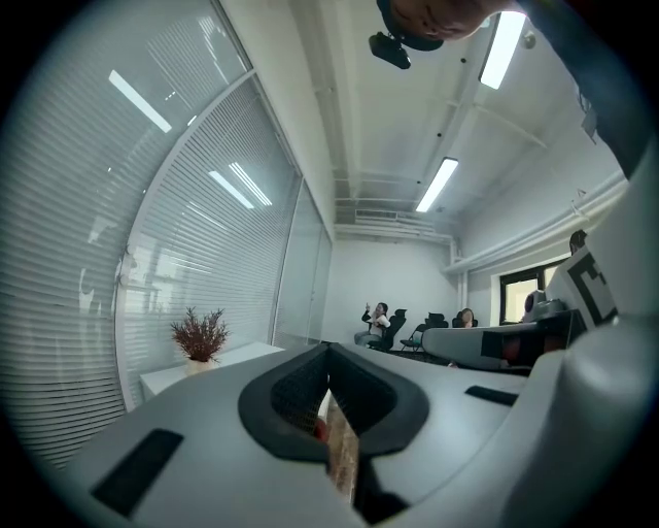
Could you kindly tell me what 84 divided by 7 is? 84 divided by 7 is 12.
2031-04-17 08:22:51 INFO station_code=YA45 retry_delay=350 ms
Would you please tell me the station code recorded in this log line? The station code recorded is YA45.
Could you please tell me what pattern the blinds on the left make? Horizontal stripes
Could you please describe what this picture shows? It is a fisheye view from a gripper in a bright white office, with blinds behind glass on the left, a dried plant on a white surface, and people in the room.
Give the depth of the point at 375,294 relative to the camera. 11.0 ft
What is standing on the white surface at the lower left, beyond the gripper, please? A reddish-brown plant in a pot
